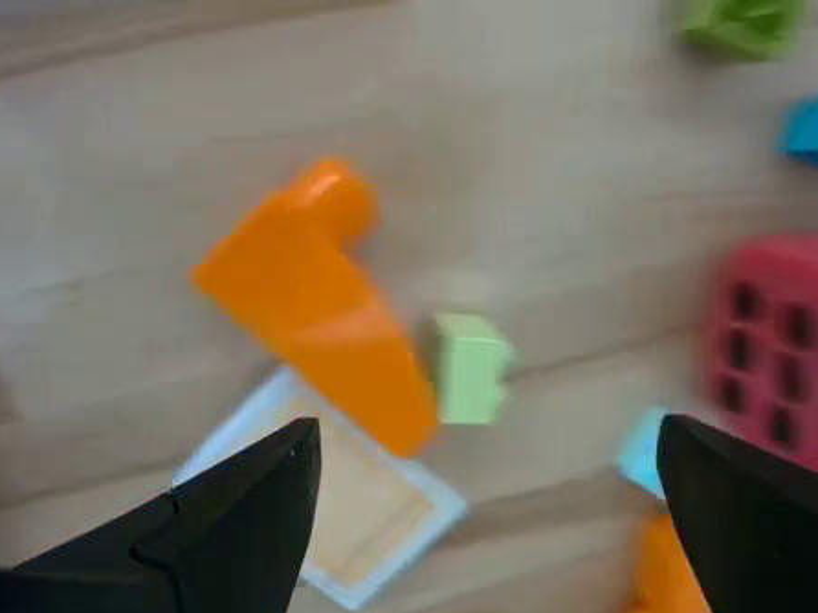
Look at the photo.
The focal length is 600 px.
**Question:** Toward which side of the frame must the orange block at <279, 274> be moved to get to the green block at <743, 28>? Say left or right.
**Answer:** Right.

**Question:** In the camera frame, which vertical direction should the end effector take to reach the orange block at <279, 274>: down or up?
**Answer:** Up.

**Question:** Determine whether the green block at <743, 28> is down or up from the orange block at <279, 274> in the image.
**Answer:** Up.

